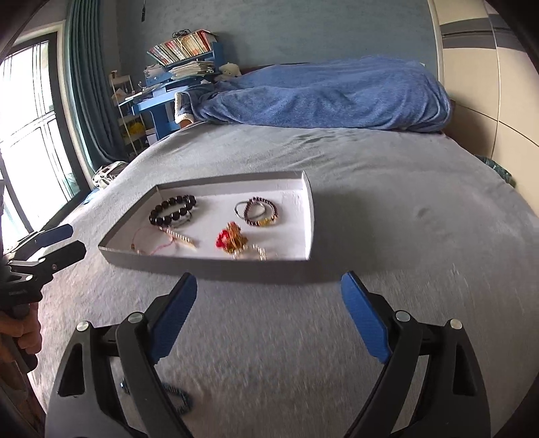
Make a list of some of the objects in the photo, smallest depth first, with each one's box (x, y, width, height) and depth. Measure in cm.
- red and gold ornament: [216, 222, 32, 32], 24.2 cm
- dark red beaded bracelet: [244, 197, 34, 30], 32.9 cm
- black beaded bracelet: [149, 195, 47, 31], 34.8 cm
- blue blanket: [181, 57, 270, 75], 66.7 cm
- blue desk: [132, 42, 93, 97], 130.3 cm

